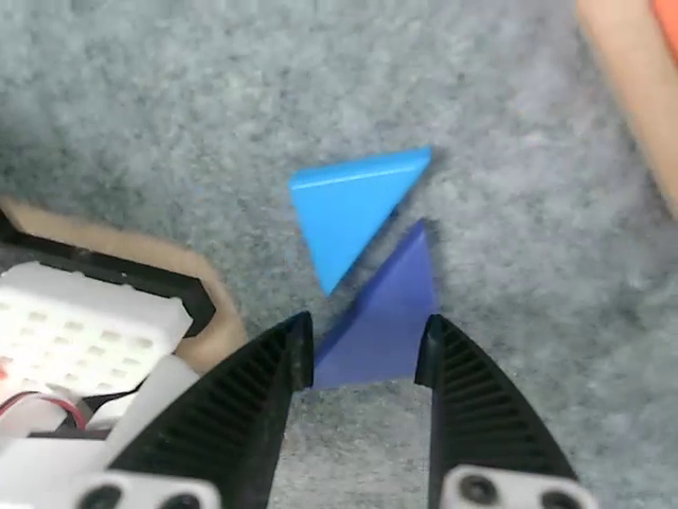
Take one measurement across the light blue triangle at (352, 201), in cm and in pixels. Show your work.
Actual size ≈ 2.3 cm
Edges: (309, 169), (382, 224)
Apparent size = √((382 - 309)² + (224 - 169)²) = 91 px
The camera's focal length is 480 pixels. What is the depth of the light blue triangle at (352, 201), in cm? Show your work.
Distance = focal length × actual size / apparent size = 480 × 2.3 / 91 = 12.1 cm
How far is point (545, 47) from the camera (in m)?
0.10
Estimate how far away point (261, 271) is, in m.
0.14
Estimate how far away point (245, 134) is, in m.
0.12
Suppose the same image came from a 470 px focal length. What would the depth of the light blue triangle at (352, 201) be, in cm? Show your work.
Distance = focal length × actual size / apparent size = 470 × 2.3 / 91 = 11.9 cm
